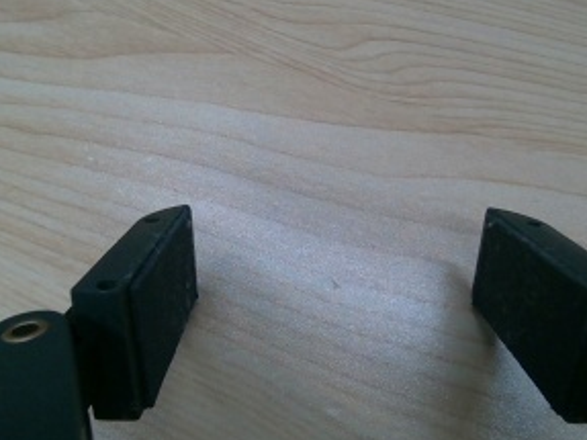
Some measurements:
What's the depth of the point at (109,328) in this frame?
0.059 metres from the camera.
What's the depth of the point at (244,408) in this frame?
0.092 metres from the camera.
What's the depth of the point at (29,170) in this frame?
0.121 metres from the camera.
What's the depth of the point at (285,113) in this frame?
0.129 metres from the camera.
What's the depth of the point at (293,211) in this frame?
0.114 metres from the camera.
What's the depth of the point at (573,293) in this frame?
0.063 metres from the camera.
